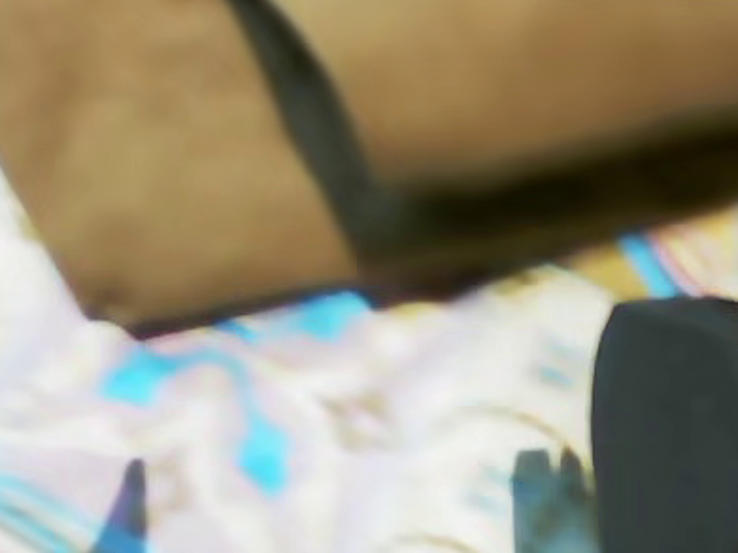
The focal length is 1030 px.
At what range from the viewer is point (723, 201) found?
8.46 inches

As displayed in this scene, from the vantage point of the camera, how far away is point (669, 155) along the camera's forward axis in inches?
8.28

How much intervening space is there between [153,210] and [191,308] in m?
0.022

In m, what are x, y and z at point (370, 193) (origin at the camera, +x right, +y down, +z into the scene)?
(0.000, -0.016, 0.207)

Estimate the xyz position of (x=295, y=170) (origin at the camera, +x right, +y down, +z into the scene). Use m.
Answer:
(-0.015, -0.021, 0.213)

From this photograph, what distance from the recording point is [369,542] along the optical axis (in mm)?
204

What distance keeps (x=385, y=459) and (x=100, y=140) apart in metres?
0.091

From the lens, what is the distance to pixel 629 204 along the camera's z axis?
0.212m

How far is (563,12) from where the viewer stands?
0.191 m

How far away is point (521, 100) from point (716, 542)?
0.418 ft

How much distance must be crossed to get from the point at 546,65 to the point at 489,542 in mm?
91

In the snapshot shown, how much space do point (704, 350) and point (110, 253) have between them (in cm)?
15.9

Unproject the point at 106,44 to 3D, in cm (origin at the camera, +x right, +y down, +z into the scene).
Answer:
(-5.7, -4.9, 22.6)

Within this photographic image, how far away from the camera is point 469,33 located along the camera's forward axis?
191 millimetres

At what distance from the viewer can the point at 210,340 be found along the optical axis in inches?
8.54

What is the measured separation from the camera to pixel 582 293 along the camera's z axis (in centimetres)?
21.0

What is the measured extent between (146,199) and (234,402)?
46mm

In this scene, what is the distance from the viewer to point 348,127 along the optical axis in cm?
21.0
